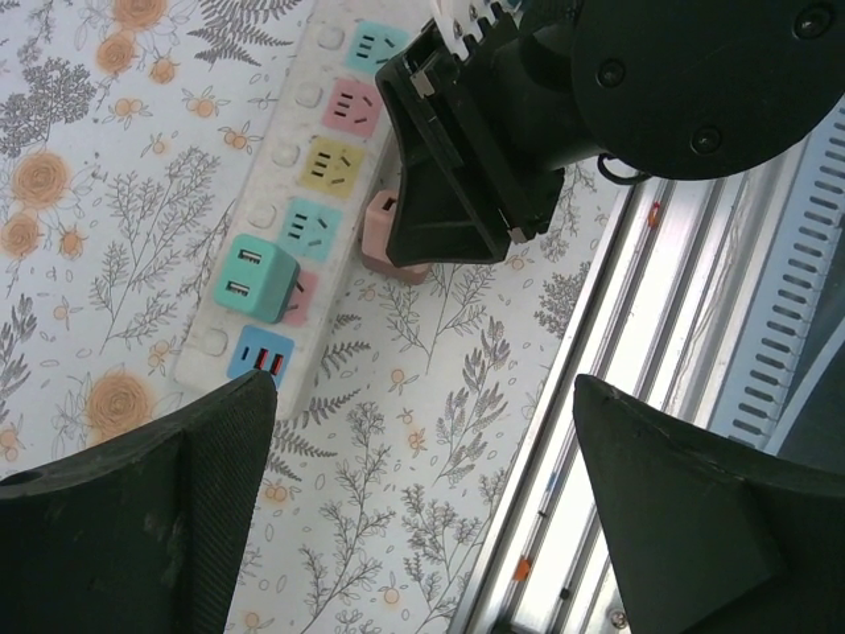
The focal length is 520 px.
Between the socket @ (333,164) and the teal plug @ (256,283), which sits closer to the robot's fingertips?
teal plug
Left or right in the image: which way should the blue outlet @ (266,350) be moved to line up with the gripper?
right
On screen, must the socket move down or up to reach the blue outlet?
down
